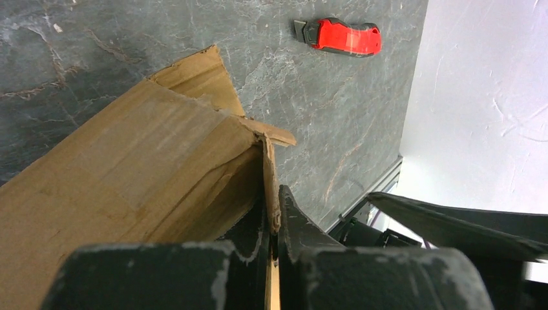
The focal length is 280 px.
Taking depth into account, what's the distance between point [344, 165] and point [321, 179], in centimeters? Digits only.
6.8
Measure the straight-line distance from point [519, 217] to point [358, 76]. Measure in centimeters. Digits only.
28.3
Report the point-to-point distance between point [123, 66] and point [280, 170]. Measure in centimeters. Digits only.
18.7
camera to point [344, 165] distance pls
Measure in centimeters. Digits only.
44.0
